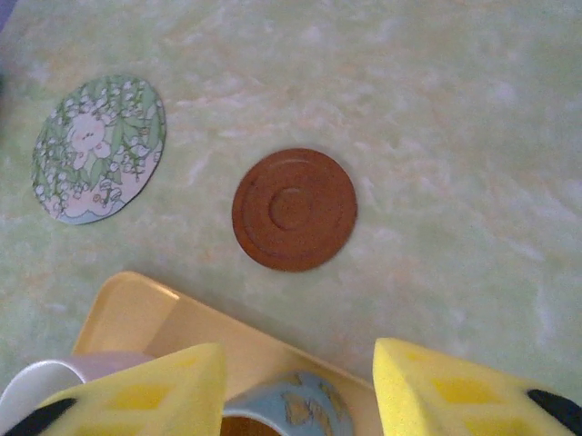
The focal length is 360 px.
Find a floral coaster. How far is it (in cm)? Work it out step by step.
Pixel: (98, 149)
Edges: (53, 216), (144, 79)
Span in pixels = sqrt((144 - 53)**2 + (216 - 79)**2) = 164 px
Actual span ~ 18.3 cm
Depth = focal length * actual span / span in pixels = 360 * 18.3 / 164 = 40.2 cm
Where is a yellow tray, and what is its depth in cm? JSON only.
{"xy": [155, 319], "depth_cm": 32.2}
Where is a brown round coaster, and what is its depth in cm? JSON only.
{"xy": [295, 208], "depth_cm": 30.6}
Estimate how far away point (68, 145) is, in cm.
40.5
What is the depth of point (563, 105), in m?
0.272
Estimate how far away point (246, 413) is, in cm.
17.1
